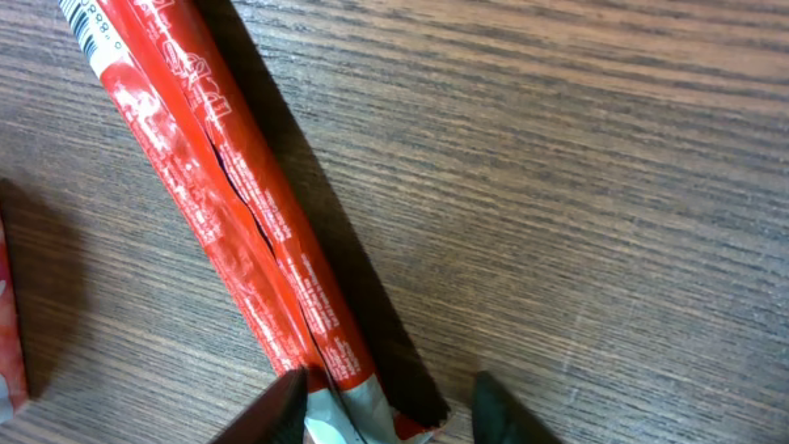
Claim one: the red packet at pixel (1, 397) sits left of the adjacent orange pouch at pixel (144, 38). Claim two: the red packet at pixel (1, 397) sits right of the adjacent orange pouch. Which claim is false, the first claim or the second claim? The second claim.
If the two objects switched spots, which would shift left in the camera's view, the red packet at pixel (1, 397) or the adjacent orange pouch? The adjacent orange pouch.
Measuring in pixels up from the bottom edge of the photo, is the adjacent orange pouch at a lesser height than the red packet at pixel (1, 397)? No.
